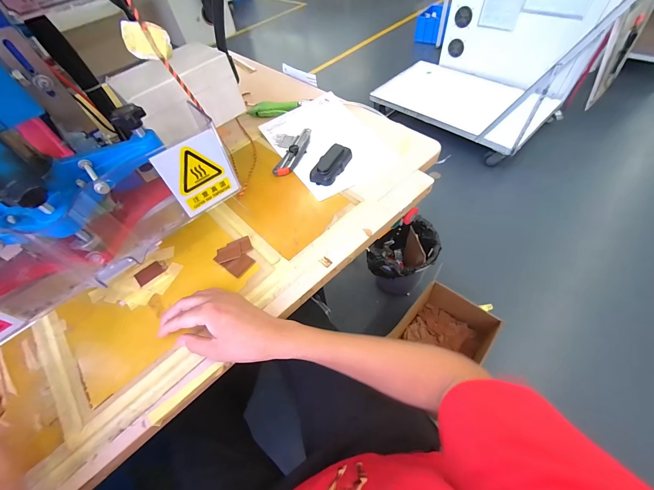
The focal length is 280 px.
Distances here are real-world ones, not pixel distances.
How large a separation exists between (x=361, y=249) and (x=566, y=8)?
2.099 metres

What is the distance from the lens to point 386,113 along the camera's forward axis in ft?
6.736

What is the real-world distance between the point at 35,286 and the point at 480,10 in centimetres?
250.9

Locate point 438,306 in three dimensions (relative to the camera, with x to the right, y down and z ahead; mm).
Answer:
(463, 257, 1159)

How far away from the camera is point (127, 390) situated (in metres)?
0.358

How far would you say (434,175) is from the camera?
160.1 cm

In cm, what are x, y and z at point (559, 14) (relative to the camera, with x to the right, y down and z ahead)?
(130.4, -129.7, 156.8)

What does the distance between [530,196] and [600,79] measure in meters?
0.828

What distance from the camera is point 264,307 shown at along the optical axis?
41.4 centimetres

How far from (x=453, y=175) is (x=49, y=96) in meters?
1.917

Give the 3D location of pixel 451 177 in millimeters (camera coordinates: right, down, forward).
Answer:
(828, -452, 1857)

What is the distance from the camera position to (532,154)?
1683mm

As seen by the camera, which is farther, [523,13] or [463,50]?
[463,50]

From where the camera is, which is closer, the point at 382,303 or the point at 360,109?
the point at 360,109

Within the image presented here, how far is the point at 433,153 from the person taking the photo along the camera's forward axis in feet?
1.875

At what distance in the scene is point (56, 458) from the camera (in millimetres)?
320

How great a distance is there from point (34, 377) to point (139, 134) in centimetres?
35.6

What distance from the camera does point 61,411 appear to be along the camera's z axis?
34.6cm

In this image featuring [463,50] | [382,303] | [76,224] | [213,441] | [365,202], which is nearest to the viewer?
[76,224]

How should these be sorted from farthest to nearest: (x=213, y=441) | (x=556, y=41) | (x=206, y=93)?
(x=556, y=41) > (x=213, y=441) > (x=206, y=93)

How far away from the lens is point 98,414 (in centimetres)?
34.2

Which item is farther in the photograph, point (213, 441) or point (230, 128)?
point (213, 441)

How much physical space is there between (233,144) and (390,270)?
2.157 feet
